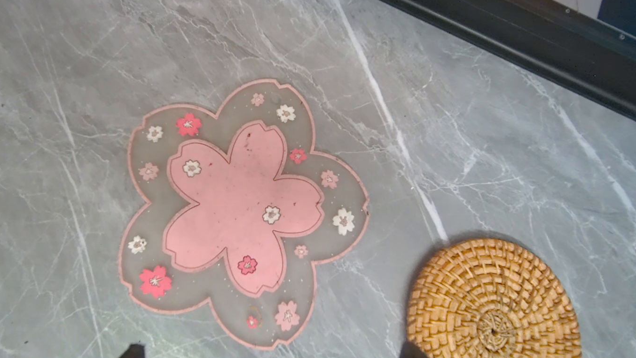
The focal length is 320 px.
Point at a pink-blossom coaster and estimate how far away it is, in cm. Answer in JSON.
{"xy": [254, 209], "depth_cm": 19.7}
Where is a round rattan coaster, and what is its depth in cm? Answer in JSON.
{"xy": [492, 321], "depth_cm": 19.0}
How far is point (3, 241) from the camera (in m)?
0.187
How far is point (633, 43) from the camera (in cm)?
19.0
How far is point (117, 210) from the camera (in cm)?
19.4
